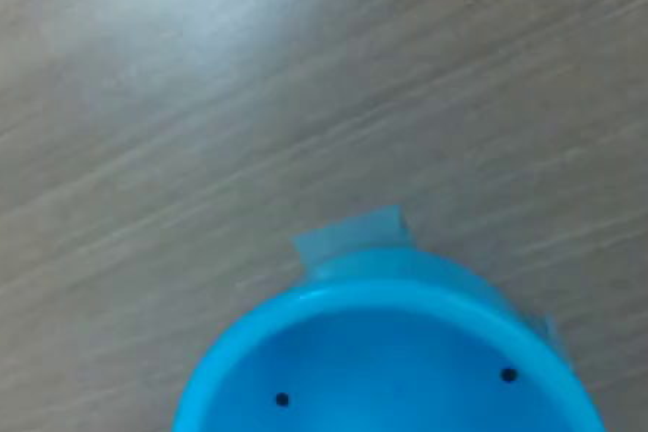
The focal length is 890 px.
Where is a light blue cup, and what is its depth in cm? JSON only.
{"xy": [391, 349], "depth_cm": 26.8}
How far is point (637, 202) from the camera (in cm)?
24.9
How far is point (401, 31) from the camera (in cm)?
25.4
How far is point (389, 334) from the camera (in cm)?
26.7
